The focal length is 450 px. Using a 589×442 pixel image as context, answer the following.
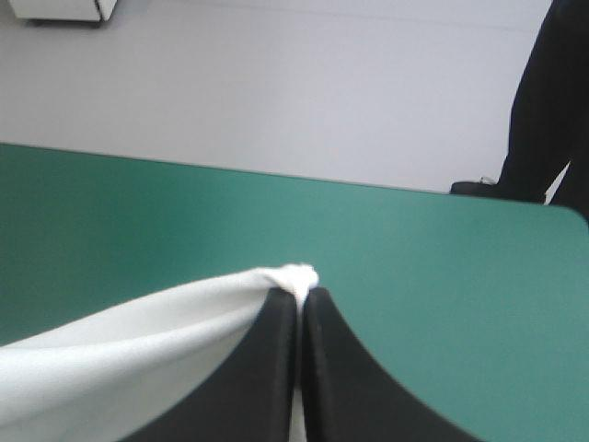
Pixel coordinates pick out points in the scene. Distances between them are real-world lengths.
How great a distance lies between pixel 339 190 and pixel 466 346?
250 millimetres

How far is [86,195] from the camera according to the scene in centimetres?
61.2

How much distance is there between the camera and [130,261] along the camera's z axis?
55.5 cm

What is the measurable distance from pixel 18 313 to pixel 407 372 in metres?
0.43

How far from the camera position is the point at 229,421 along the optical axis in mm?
63

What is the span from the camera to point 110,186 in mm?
623

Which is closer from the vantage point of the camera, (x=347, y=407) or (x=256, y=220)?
(x=347, y=407)

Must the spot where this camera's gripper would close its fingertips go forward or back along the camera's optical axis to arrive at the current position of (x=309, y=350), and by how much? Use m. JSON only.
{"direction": "back", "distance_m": 0.031}

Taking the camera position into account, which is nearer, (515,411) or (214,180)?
(515,411)

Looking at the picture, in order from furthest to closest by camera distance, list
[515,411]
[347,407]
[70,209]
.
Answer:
1. [70,209]
2. [515,411]
3. [347,407]

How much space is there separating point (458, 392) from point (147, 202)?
437 millimetres

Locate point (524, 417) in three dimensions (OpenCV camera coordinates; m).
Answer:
(0.233, 0.221, 0.464)

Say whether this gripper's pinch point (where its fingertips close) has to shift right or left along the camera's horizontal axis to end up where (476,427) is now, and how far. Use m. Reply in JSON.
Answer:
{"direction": "right", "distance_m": 0.181}

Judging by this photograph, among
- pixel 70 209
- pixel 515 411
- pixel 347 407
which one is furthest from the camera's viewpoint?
pixel 70 209

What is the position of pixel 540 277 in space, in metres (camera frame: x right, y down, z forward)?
(0.302, 0.095, 0.560)

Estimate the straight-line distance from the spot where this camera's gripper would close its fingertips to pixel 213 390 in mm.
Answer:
52

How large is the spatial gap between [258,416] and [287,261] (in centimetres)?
49.9

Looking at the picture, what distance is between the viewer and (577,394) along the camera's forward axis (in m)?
0.48

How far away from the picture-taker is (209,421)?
63 mm

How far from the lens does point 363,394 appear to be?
7.2 cm

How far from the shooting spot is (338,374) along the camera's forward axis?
78 mm

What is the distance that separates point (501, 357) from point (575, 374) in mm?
78

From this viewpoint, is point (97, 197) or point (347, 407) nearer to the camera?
point (347, 407)

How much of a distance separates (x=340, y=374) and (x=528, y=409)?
1.611 feet

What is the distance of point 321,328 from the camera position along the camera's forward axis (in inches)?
3.71

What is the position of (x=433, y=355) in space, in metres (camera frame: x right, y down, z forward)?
(0.152, 0.170, 0.499)

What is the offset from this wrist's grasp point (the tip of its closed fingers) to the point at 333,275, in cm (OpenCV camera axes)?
(4.7, 6.0, 42.9)
